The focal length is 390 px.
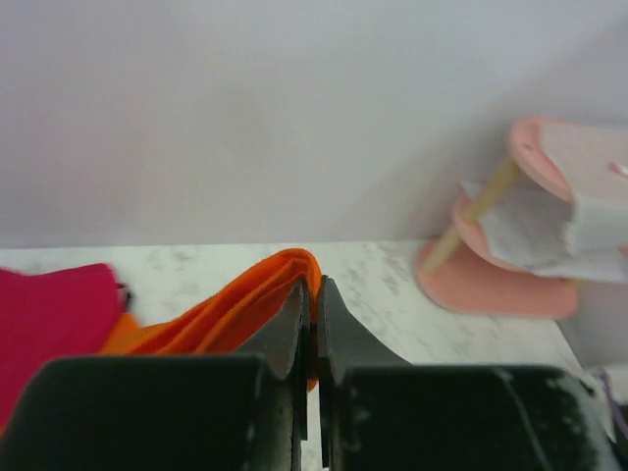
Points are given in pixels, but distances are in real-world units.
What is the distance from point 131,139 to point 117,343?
0.288 m

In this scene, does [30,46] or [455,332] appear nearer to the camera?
[30,46]

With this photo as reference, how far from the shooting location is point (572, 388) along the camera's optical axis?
1.28 inches

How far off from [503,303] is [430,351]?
0.207 m

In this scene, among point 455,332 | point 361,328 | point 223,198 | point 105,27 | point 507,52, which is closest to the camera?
point 361,328

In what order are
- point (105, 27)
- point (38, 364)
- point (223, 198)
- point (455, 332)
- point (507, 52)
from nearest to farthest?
point (105, 27) < point (38, 364) < point (507, 52) < point (223, 198) < point (455, 332)

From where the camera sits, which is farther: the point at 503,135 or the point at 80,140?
the point at 503,135

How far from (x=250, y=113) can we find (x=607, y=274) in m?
0.671

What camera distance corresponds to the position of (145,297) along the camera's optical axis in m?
0.657

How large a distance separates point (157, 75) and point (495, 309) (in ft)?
2.392

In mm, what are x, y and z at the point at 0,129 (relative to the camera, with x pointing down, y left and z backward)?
(-134, 395, -471)

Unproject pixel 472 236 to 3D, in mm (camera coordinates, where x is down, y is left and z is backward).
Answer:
(0, -263, -660)

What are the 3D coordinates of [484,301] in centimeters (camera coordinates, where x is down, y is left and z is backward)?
(13.3, -34.0, -79.1)

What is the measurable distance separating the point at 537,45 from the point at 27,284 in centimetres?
78.2

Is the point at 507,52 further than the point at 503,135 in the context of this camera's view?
No

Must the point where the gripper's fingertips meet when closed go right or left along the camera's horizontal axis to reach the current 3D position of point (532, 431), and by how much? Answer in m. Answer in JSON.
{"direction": "right", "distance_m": 0.018}

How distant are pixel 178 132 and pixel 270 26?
0.193m

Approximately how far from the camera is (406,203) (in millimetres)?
774

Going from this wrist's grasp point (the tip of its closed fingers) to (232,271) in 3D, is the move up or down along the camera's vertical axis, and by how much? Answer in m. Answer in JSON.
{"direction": "down", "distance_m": 0.046}

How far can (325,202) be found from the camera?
28.40 inches

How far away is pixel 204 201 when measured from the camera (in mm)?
654

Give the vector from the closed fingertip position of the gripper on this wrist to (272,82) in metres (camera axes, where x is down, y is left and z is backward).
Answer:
(-0.217, 0.059, -0.344)

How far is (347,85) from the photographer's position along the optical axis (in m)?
0.520

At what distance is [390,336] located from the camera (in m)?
0.726

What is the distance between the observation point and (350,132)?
59.1cm

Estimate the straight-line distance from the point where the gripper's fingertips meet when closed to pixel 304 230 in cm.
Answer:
62.9

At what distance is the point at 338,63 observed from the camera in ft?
1.605
